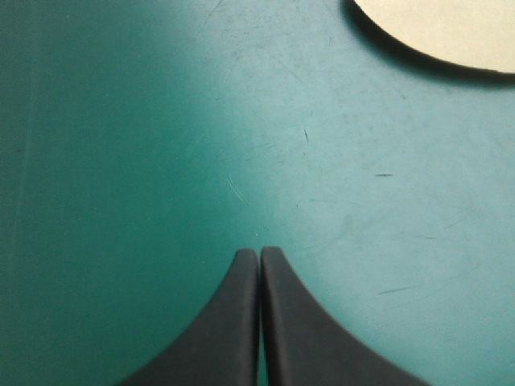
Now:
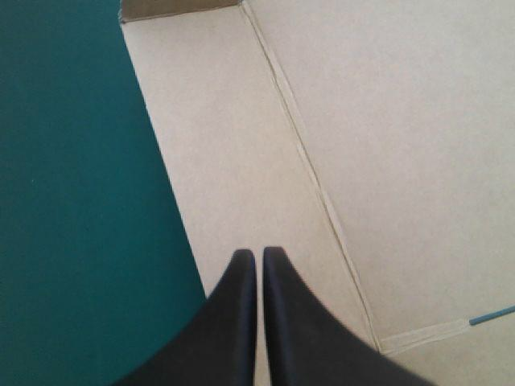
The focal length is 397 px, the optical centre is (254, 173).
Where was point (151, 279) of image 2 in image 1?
[108, 74]
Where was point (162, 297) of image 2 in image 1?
[116, 92]
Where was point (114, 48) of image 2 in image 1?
out of view
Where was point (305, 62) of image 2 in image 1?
out of view
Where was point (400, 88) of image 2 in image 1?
out of view
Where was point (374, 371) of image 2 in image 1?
on the gripper
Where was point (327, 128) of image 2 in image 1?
out of view
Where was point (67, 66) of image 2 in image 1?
out of view
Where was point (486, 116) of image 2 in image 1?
out of view
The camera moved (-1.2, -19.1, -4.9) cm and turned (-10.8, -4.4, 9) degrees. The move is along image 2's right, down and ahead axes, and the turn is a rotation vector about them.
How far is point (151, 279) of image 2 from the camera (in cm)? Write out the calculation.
Match in image 1: (108, 74)
Lens distortion: small
Corrected for the turn = (108, 74) rotated by (10.8, 4.4, -9) degrees = (114, 17)
Parallax in y = 17 - 279 = -262 px
Pixels from centre = 17 - 173 = -156 px
Depth = (focal length · move down - pixels from centre · move ahead) / parallax = (397 · (-19.1) - (-156) · (-4.9)) / (-262) = (-7582.7 - 764.4) / (-262) = -8347.1 / (-262) = 31.9 cm
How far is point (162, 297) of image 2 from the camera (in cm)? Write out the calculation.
Match in image 1: (116, 92)
Lens distortion: small
Corrected for the turn = (116, 92) rotated by (10.8, 4.4, -9) degrees = (126, 35)
Parallax in y = 35 - 297 = -262 px
Pixels from centre = 35 - 173 = -138 px
Depth = (focal length · move down - pixels from centre · move ahead) / parallax = (397 · (-19.1) - (-138) · (-4.9)) / (-262) = (-7582.7 - 676.2) / (-262) = -8258.9 / (-262) = 31.5 cm
